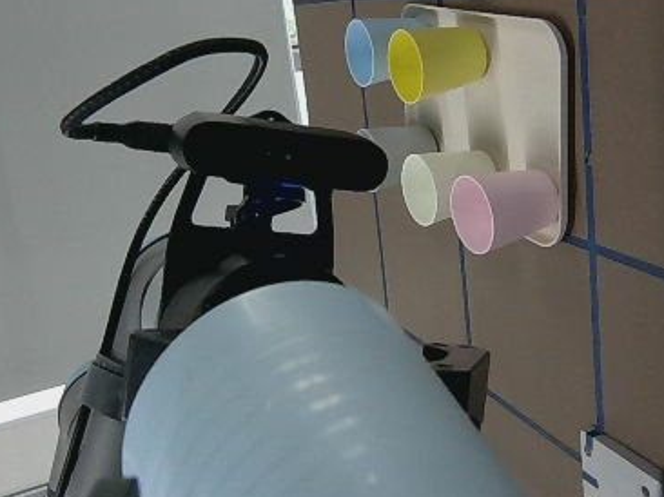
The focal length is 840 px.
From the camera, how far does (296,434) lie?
178mm

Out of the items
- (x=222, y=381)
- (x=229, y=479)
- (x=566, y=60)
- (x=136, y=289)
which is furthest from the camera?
(x=566, y=60)

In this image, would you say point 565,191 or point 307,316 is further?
point 565,191

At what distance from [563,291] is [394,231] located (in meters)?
0.376

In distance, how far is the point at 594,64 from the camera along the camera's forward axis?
71.2 centimetres

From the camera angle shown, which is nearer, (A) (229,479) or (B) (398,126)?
(A) (229,479)

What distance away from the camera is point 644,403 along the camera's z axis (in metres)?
0.765

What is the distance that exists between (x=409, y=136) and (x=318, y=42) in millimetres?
340

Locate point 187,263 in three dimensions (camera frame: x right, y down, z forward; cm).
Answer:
(-6.0, 0.6, 35.3)

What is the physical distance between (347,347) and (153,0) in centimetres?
175.1

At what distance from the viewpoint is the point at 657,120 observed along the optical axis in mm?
661

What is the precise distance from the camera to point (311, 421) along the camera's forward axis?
181 mm

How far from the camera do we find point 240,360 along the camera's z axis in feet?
0.667

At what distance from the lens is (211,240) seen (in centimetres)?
34.9

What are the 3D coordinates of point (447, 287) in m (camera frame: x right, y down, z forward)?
(0.146, 0.049, 1.073)

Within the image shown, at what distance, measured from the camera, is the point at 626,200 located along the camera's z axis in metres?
0.719

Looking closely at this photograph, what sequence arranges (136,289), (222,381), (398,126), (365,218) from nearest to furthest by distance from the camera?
1. (222,381)
2. (136,289)
3. (398,126)
4. (365,218)

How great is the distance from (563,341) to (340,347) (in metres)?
0.698

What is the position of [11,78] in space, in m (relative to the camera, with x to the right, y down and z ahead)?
(-0.670, -0.355, 1.746)

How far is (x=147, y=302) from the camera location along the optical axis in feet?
1.348

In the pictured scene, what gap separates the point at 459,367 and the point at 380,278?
1008 mm

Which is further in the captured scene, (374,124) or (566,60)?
(374,124)

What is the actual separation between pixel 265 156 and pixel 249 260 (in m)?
0.042
